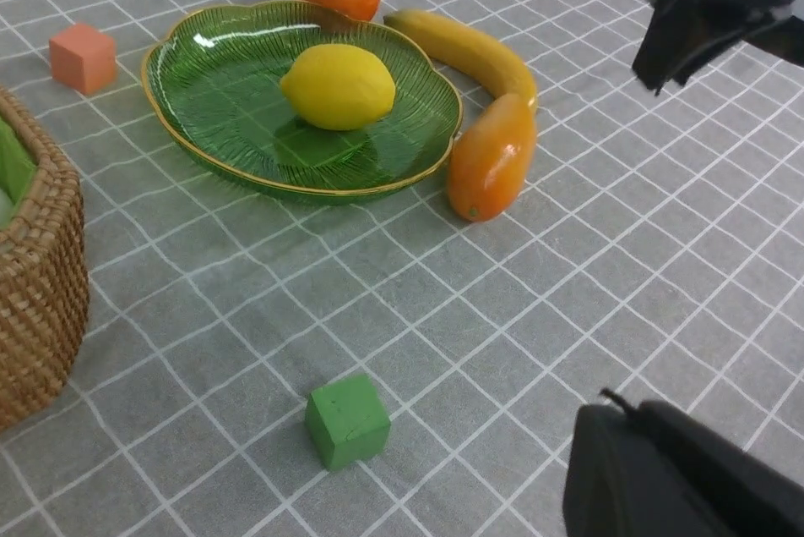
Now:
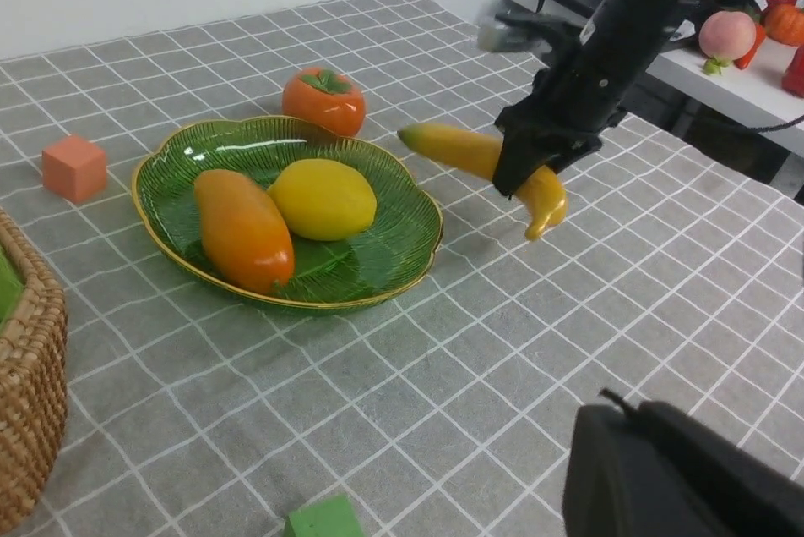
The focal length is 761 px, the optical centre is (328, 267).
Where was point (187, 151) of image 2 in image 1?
[197, 39]
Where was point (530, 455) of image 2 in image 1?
[549, 337]
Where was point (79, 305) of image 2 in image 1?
[96, 196]
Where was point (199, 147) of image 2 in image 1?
[209, 34]
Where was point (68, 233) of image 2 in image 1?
[80, 125]
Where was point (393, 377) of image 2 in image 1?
[412, 264]
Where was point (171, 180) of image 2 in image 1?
[181, 69]
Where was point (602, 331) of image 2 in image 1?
[625, 216]
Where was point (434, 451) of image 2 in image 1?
[453, 334]
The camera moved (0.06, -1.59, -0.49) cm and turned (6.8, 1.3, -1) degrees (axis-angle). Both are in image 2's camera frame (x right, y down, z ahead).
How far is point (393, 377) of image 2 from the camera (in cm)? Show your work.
Match in image 1: (412, 264)
Lens distortion: small
Without the rotation = (412, 264) rotated by (-6.8, -1.3, 1) degrees = (394, 356)
Disparity in y = 356 − 377 = -21 px
Pixels from centre = 356 − 267 = 89 px
Depth = (focal length × move down − pixels from centre × move ahead) ÷ disparity = (761 × (-1.59) − 89 × (-0.49)) ÷ (-21) = (-1209.99 − (-43.61)) ÷ (-21) = -1166.38 ÷ (-21) = 55.5 cm
